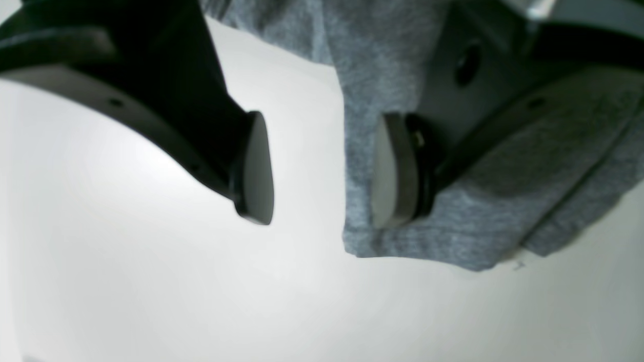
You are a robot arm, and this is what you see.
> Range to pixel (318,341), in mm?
About 196 mm from the camera.
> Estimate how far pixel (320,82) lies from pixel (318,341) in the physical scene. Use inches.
They're about 6.9 in apart.
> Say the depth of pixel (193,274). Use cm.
It's 20.4 cm away.
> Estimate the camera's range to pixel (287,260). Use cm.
19.0 cm from the camera.
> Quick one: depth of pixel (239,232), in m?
The depth is 0.193 m.
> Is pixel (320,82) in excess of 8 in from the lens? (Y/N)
N
